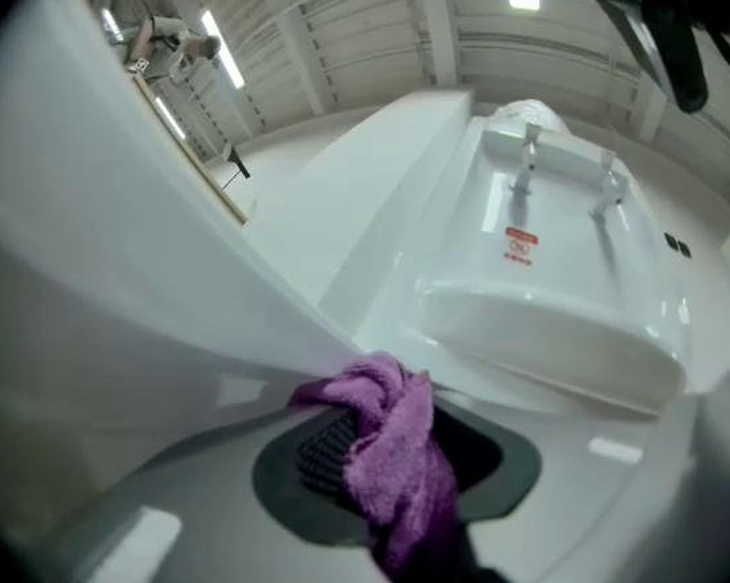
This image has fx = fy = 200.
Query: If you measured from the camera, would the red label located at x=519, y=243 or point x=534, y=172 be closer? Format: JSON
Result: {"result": "red label located at x=519, y=243"}
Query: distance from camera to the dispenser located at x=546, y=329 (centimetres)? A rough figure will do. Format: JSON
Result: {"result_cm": 8}
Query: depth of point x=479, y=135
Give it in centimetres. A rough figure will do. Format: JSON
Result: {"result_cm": 22}
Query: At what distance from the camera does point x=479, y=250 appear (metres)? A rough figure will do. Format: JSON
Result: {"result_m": 0.17}
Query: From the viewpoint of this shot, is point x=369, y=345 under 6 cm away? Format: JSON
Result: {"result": false}
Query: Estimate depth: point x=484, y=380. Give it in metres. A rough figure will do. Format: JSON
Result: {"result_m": 0.09}
